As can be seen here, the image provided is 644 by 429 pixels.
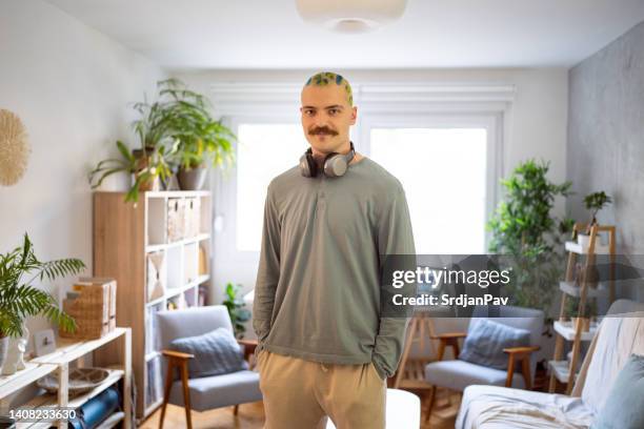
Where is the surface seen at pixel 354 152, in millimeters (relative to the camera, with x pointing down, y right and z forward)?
(-168, 88, 1673)

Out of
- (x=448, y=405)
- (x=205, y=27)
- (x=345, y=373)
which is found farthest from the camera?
(x=448, y=405)

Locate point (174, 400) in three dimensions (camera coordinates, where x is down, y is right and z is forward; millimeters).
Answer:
(1054, -839, 3475)

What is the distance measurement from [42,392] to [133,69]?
223cm

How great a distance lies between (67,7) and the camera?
3.22 meters

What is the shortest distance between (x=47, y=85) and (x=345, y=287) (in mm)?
2340

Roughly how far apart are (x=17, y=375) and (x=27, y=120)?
4.02 feet

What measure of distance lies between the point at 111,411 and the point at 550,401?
2.31 m

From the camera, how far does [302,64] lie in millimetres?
4621

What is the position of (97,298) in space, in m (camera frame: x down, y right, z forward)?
(0.44, -1.19, 3.23)

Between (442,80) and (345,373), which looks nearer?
(345,373)

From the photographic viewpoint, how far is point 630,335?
9.22ft

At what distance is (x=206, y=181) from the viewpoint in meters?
5.09

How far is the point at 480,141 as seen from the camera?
4.91 m

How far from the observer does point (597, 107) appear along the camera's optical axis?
4102 mm

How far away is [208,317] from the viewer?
3980mm

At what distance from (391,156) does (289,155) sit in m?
0.84

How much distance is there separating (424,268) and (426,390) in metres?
2.34

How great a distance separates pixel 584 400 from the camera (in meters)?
3.06

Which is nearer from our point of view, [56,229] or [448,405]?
[56,229]

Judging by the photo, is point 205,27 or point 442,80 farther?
point 442,80

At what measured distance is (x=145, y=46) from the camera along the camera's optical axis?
4.13 meters

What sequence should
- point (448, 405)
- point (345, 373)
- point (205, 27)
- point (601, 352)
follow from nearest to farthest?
point (345, 373)
point (601, 352)
point (205, 27)
point (448, 405)
